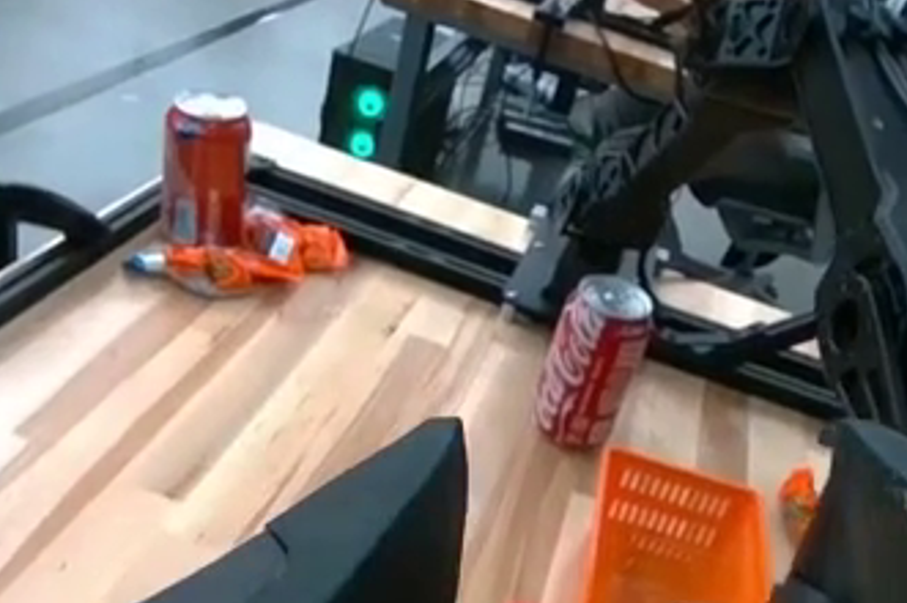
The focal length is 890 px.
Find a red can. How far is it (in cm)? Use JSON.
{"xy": [601, 341], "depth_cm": 62.5}
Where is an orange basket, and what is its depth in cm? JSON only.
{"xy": [678, 541], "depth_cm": 62.0}
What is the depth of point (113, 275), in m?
0.69
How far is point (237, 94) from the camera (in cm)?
306.5
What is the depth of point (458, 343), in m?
0.75
